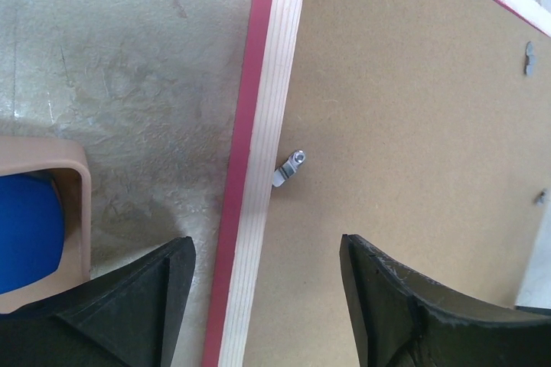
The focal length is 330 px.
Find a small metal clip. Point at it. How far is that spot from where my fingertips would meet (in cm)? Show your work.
Where the fingertips would meet: at (267, 242), depth ≈ 14.8 cm
Small metal clip: at (290, 168), depth ≈ 17.0 cm
Ahead = object depth - fingertip depth = 17.0 - 14.8 = 2.2 cm
Right of the fingertips ≈ 1.0 cm
Down from the fingertips ≈ -3.4 cm
Straight-line distance = sqrt(ahead^2 + right^2 + down^2) = sqrt(2.2^2 + 1.0^2 + (-3.4)^2) = 4.2 cm
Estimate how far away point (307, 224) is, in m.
0.187
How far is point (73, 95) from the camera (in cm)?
12.1
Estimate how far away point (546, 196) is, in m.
0.376
